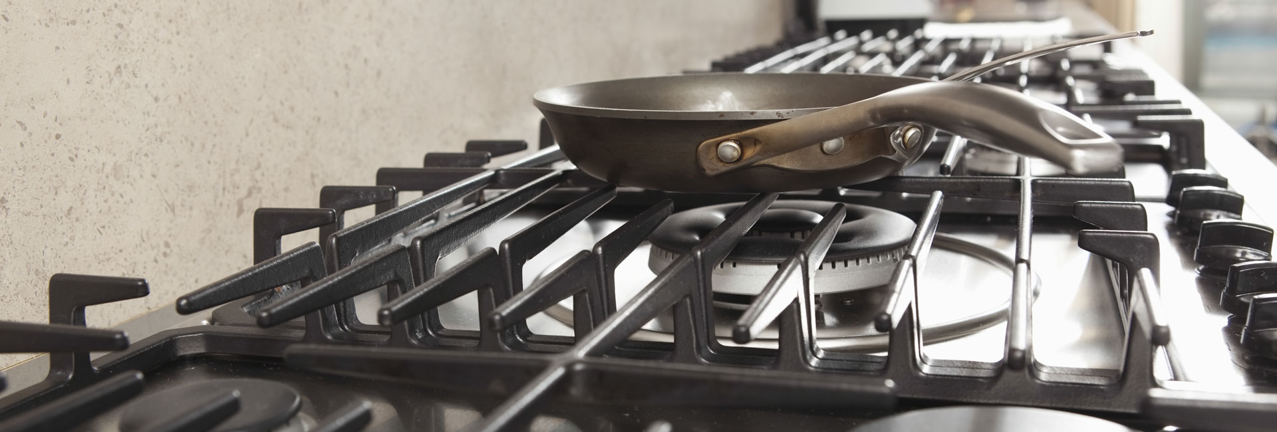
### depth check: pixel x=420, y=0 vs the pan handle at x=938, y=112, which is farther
pixel x=420, y=0

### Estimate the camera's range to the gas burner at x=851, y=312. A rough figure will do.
roughly 756 millimetres

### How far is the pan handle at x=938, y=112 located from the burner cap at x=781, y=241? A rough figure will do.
roughly 180 millimetres

